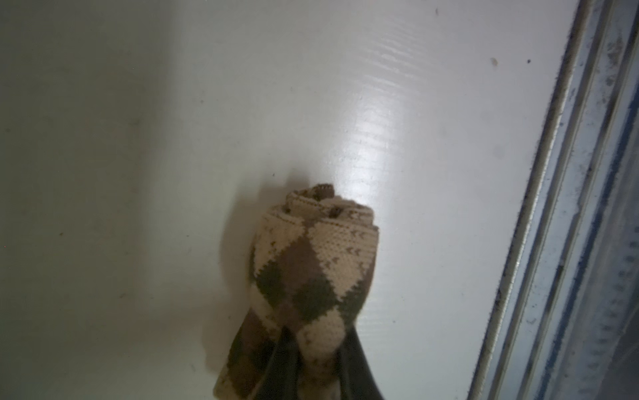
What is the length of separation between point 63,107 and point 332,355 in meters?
0.132

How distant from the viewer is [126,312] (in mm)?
104

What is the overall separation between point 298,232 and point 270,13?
0.090 m

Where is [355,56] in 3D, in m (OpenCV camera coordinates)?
(0.018, -0.065, 0.108)

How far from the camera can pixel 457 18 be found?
4.59 inches

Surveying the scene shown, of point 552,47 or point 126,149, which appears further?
point 552,47

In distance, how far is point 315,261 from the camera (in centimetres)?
7.3

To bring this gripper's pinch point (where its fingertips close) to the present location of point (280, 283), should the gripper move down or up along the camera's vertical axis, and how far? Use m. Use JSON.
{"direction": "up", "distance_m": 0.024}

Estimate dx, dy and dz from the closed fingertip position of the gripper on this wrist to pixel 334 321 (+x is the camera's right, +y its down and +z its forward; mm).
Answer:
(5, -16, -26)

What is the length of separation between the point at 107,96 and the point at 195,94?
0.033m

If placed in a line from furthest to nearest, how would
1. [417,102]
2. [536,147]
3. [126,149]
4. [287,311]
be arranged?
[536,147] > [417,102] > [126,149] > [287,311]

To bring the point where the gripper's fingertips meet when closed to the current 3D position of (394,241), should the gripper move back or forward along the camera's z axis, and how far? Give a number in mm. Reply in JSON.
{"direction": "forward", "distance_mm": 36}

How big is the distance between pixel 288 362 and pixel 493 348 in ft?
0.583

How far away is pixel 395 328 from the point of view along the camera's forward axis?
0.140 metres

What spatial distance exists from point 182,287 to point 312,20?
13.2cm

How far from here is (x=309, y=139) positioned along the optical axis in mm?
109

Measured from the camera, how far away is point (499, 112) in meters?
0.132

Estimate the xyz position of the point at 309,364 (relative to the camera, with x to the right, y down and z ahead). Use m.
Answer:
(-0.003, 0.045, 0.066)

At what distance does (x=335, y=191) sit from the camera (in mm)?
116

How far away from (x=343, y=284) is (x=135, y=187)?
0.315 feet

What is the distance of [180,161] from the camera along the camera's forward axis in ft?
0.323

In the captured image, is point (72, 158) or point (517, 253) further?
point (517, 253)

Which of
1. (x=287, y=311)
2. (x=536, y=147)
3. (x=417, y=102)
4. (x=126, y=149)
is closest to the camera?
(x=287, y=311)

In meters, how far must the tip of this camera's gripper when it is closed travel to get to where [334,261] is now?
0.039

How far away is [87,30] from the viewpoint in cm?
8.5

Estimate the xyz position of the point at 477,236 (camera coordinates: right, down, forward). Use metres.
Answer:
(0.102, 0.022, 0.144)

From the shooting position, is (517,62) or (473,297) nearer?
(517,62)
